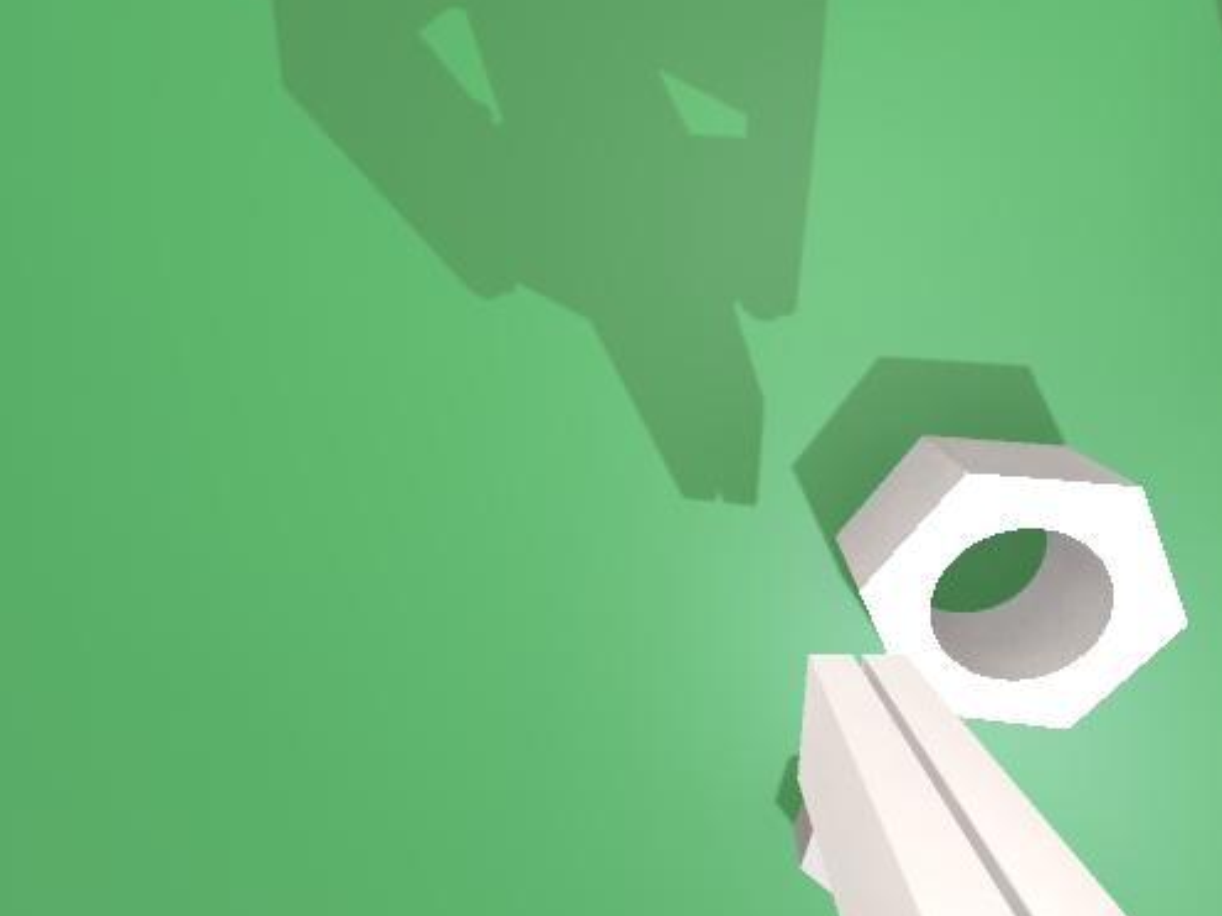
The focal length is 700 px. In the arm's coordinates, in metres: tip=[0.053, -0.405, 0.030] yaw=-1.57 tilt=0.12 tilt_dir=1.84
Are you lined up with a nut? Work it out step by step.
Nut: at (1045, 623)
Going straight down, the gripper lands at: (806, 580)
Offset right in the image ≈ 0.035 m
Offset up in the image ≈ 0.000 m
Image right, in the arm's axes = (cos(yaw), sin(yaw)) = (cos(-1.57), sin(-1.57)) = (0.001, -1.000)
Image up, in the arm's axes = (-sin(yaw), cos(yaw)) = (1.000, 0.001)
Move = offset right × image right + offset up × image up = 0.035 × (0.001, -1.000) + 0.000 × (1.000, 0.001) = (0.000, -0.035) m
Goal = tip + move = (0.053, -0.405) + (0.000, -0.035) = (0.053, -0.440) m
Distance to move = √(0.000² + (-0.035)²) = 0.035 m
Lined up (within 0.02 m)? 0.035 ≥ 0.02, so no
